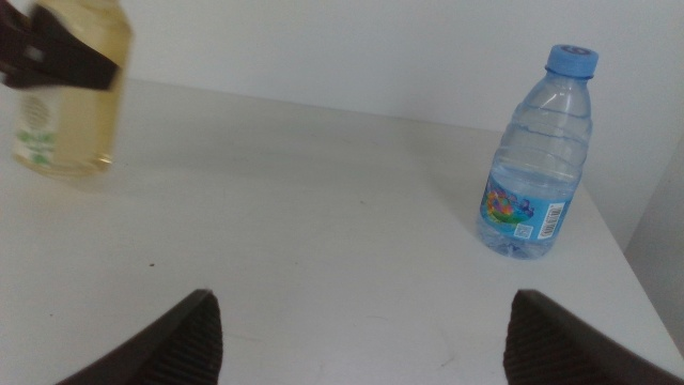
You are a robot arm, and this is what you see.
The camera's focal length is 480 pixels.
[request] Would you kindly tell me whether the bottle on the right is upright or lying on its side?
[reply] Upright
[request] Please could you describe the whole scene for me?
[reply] A clear plastic bottle with a blue cap and a colourful blue label stands on the right side of a white surface with pale walls behind it. At the upper left, a blurry yellowish container is partly in view with something dark across it. Two dark gripper fingers reach in from the bottom edge.
[request] Ranking the surface at (231,294) and the surface at (321,120) by distance from the camera, which comes out farther?
[reply] The surface at (321,120)
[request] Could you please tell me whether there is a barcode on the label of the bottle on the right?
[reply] Yes, there is.
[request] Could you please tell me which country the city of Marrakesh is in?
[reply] Marrakesh is in Morocco.
[request] Tell me how far it is between the tea bottle at (65,102) and the surface at (656,333).
[reply] 45 centimeters
